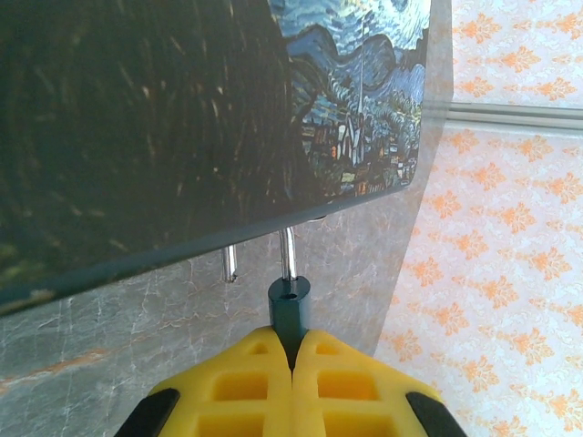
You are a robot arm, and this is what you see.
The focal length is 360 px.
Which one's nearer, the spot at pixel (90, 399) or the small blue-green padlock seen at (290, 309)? The small blue-green padlock seen at (290, 309)
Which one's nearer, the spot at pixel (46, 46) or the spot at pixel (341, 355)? The spot at pixel (46, 46)
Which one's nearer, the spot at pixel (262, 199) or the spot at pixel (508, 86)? The spot at pixel (262, 199)
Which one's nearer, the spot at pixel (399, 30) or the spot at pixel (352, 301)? The spot at pixel (399, 30)
